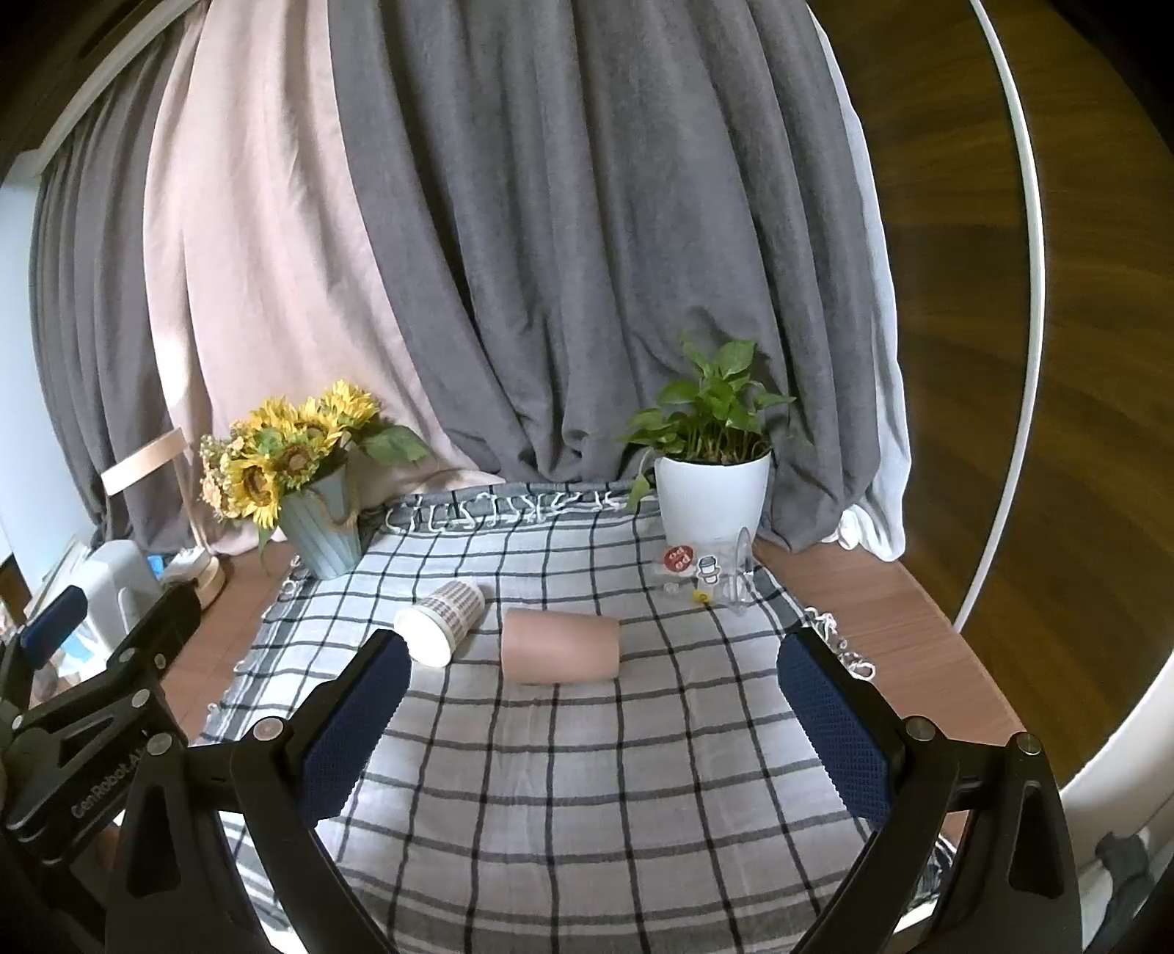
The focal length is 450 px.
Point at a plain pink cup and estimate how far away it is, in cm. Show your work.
Pixel: (544, 647)
Edges: (501, 644), (619, 653)
Span in pixels = sqrt((619 - 501)^2 + (653 - 644)^2) = 118 px
Physical span: about 10.5 cm
Distance from the camera = focal length * physical span / span in pixels = 450 * 10.5 / 118 = 40.0 cm
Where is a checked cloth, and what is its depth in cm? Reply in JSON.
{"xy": [666, 806], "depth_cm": 28.6}
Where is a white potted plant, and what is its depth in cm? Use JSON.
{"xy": [731, 459], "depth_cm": 50.0}
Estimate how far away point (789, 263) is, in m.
0.413
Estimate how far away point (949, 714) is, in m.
0.300
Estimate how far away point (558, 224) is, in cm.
46.3
